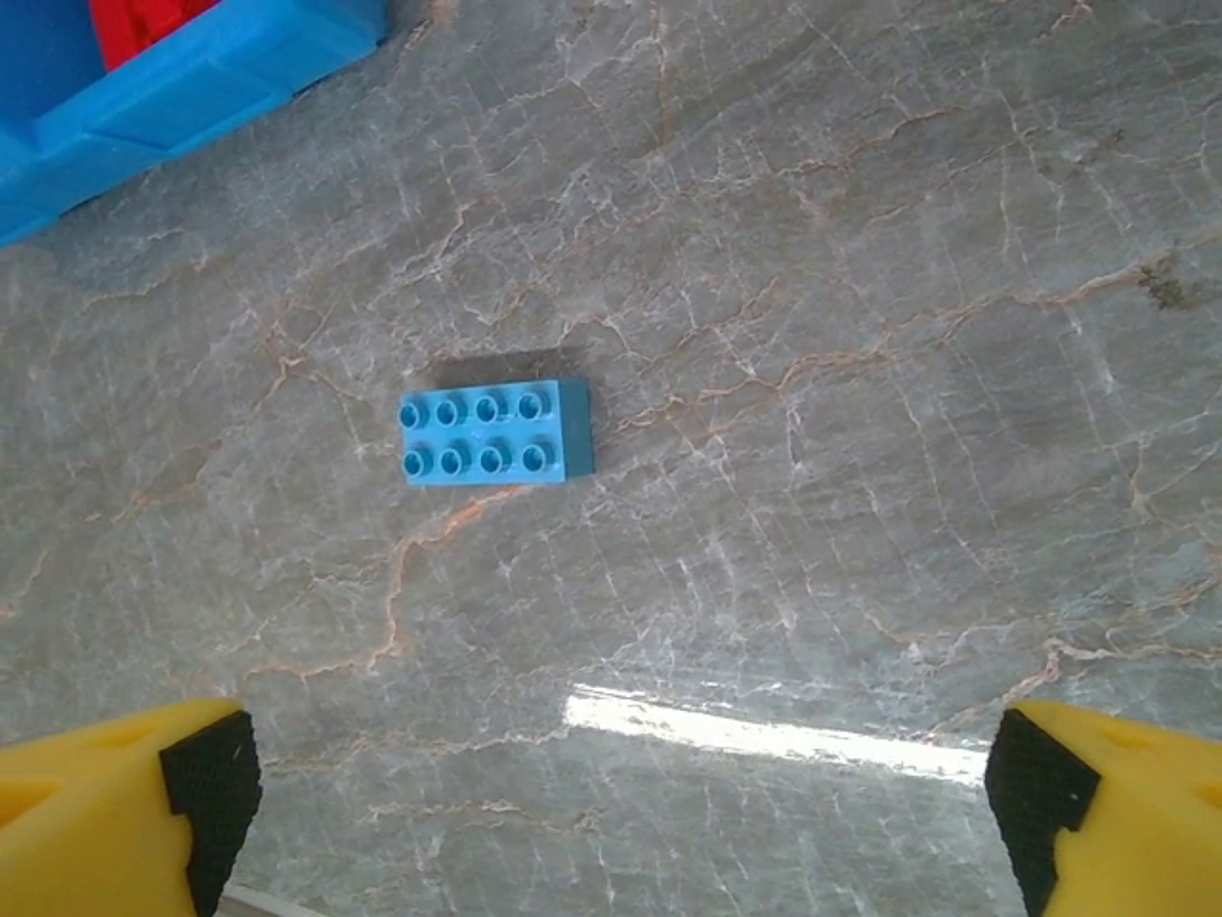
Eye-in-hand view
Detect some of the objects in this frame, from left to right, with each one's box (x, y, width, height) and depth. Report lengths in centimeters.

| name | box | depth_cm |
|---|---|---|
| blue plastic bin | [0, 0, 388, 245] | 26.4 |
| blue toy brick | [399, 378, 195, 107] | 23.2 |

